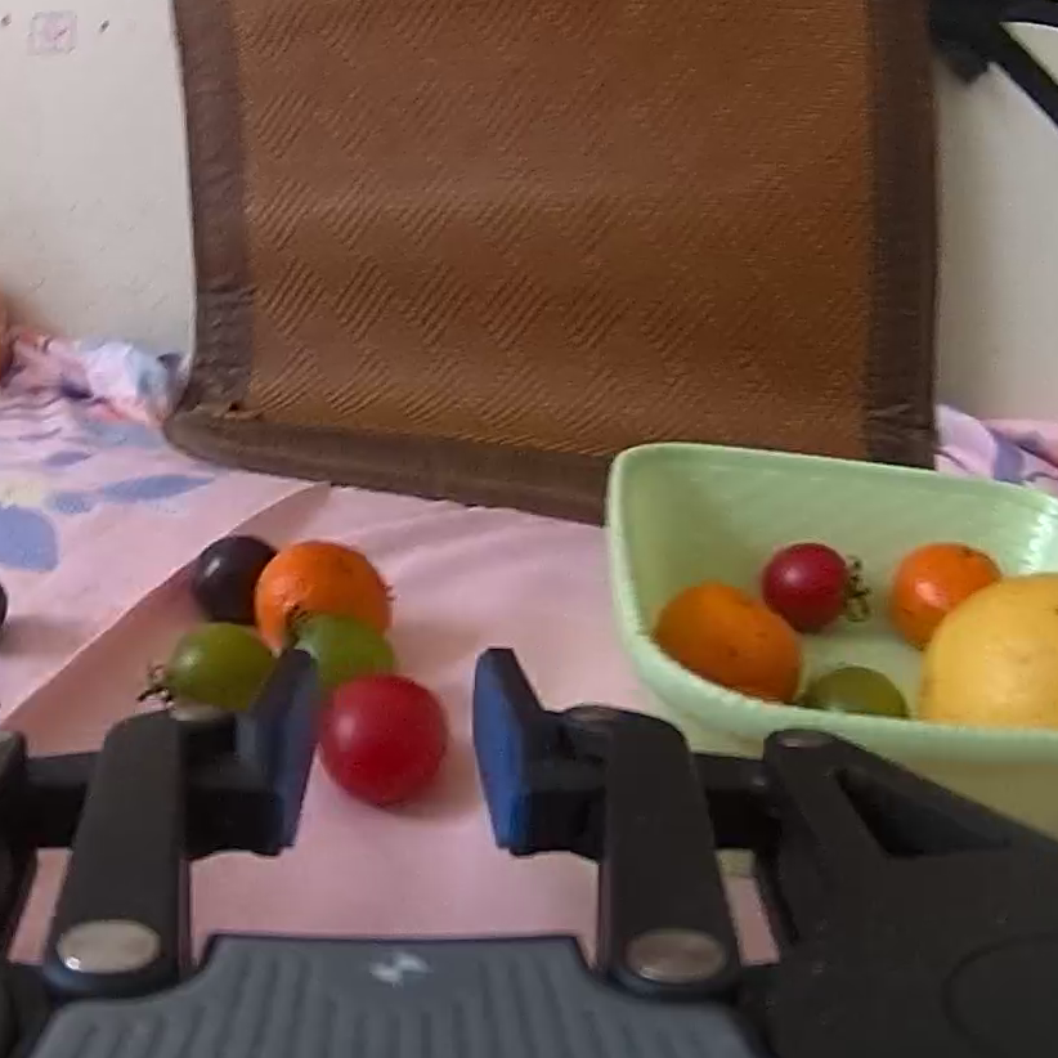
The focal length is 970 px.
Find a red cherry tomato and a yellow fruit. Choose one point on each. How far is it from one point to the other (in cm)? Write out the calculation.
Red cherry tomato: at (381, 725), depth ≈ 20.4 cm
Yellow fruit: at (1053, 650), depth ≈ 16.2 cm
Offset in the image plane ≈ 14.1 cm
Depth offset = 20.4 - 16.2 = 4.2 cm
Distance = sqrt(offset in the image plane^2 + depth offset^2) = sqrt(14.1^2 + 4.2^2) = 14.7 cm
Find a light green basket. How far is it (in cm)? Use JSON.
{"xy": [687, 510], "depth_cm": 30.5}
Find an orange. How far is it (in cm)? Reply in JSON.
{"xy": [717, 632], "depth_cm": 21.9}
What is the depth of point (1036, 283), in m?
0.403
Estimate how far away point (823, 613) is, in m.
0.279
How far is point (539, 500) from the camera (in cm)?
40.5
